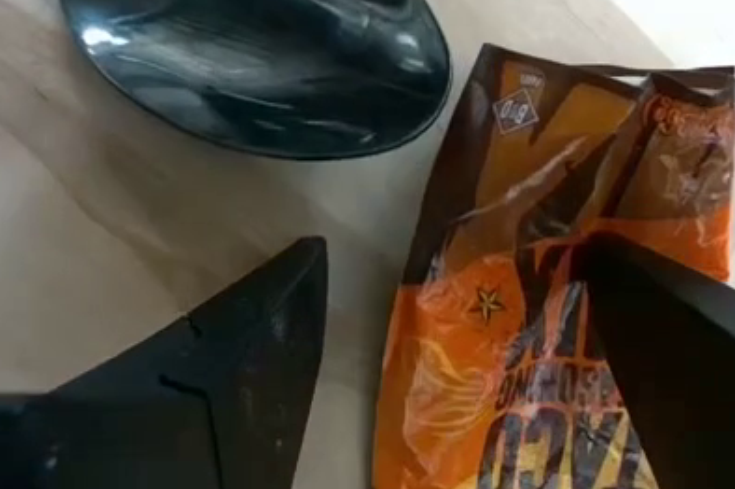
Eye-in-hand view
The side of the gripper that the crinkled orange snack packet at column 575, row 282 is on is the right.
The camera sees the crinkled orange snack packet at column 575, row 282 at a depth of 4 in.
